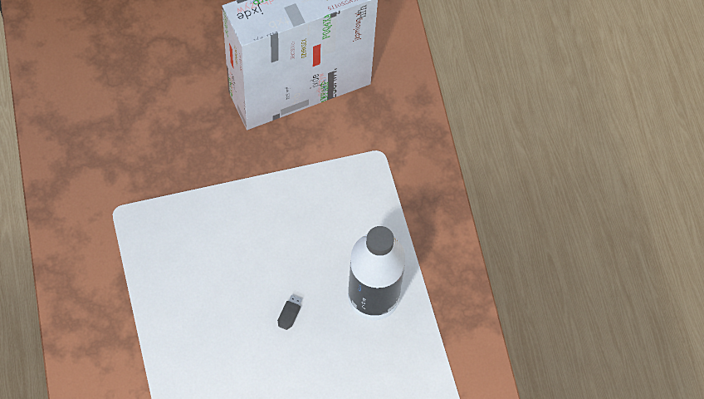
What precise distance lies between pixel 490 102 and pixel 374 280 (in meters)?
1.204

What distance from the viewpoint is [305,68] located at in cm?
187.9

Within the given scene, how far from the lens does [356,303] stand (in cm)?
181.8

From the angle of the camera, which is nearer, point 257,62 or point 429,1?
point 257,62

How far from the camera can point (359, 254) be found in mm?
1735

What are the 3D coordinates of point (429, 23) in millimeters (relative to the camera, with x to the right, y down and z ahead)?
(147, -332, 2961)

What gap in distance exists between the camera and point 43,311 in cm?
183.4

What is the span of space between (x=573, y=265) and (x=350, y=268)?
1.055 metres

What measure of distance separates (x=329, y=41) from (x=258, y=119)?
15.4cm

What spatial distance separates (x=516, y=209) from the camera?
9.164 ft

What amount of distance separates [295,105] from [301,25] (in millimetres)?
179

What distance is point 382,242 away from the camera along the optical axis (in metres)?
1.706

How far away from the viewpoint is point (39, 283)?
6.068ft

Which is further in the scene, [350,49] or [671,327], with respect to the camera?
[671,327]

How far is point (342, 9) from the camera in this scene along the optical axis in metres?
1.799

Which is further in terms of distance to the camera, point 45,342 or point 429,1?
point 429,1

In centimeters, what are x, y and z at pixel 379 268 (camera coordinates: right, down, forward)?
(3.1, 7.6, 172.8)
